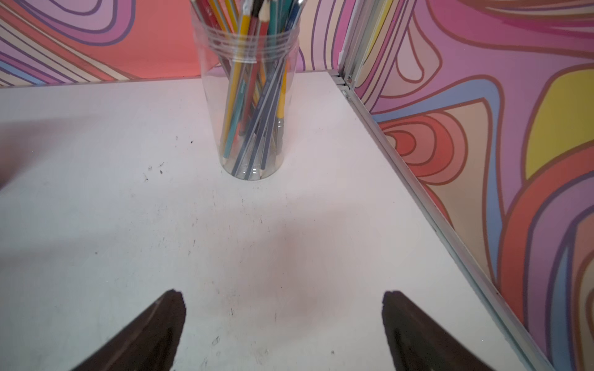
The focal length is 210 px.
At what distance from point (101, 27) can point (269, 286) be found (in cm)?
41.7

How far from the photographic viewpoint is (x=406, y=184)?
11.99 inches

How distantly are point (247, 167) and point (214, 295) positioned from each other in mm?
127

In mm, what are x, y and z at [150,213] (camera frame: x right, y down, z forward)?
(-147, 29, 225)

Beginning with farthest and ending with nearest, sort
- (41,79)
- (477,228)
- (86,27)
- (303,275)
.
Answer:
(41,79) > (86,27) > (477,228) > (303,275)

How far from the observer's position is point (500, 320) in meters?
0.220

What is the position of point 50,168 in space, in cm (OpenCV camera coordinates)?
(-27.2, -1.8, 23.9)

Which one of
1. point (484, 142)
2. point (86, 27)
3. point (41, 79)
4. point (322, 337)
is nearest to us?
point (322, 337)

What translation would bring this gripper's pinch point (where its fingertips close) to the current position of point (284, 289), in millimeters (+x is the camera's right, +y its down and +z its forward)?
(-3, 43, 103)

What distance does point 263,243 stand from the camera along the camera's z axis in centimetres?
22.1

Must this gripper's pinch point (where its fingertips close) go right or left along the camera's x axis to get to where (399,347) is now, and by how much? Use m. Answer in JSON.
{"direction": "right", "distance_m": 0.045}

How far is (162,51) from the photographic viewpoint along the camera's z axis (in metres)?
0.350

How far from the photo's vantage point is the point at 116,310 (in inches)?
6.92

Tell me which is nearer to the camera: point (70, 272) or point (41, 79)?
point (70, 272)

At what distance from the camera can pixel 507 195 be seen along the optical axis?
0.235 metres

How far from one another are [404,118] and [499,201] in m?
0.175

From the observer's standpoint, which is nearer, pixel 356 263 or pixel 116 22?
pixel 356 263

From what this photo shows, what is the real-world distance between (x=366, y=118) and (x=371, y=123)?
1.4cm

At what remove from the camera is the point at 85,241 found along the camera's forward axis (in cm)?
20.2

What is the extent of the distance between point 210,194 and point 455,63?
0.349 metres

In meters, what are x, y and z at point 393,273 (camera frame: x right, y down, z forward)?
(0.113, 0.087, 0.219)

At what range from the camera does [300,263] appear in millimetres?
214

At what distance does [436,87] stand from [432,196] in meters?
0.150

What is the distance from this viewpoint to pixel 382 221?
9.91 inches

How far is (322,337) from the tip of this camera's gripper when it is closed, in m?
0.118

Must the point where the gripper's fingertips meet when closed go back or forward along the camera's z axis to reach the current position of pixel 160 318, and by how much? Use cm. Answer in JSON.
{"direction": "back", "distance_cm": 1.7}

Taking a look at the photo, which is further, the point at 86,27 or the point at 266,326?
the point at 86,27
